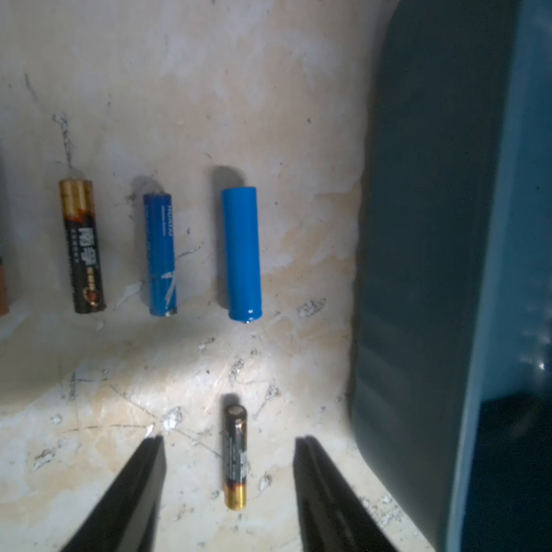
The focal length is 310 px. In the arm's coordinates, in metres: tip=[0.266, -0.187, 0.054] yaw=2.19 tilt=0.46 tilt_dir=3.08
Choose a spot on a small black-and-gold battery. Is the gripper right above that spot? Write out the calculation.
Small black-and-gold battery: at (233, 458)
Spot straight below the gripper: (210, 388)
Gap right in the picture ≈ 0.008 m
Gap up in the picture ≈ -0.028 m
Picture right, in the arm's axes = (cos(yaw), sin(yaw)) = (cos(2.19), sin(2.19)) = (-0.580, 0.814)
Picture up, in the arm's axes = (-sin(yaw), cos(yaw)) = (-0.814, -0.580)
Move = gap right * picture right + gap up * picture up = 0.008 * (-0.580, 0.814) + (-0.028) * (-0.814, -0.580) = (0.018, 0.023) m
Target = tip + move = (0.266, -0.187) + (0.018, 0.023) = (0.284, -0.164) m
Distance to move = sqrt(0.018^2 + 0.023^2) = 0.029 m
Lined up (within 0.02 m)? 0.029 >= 0.02, so no
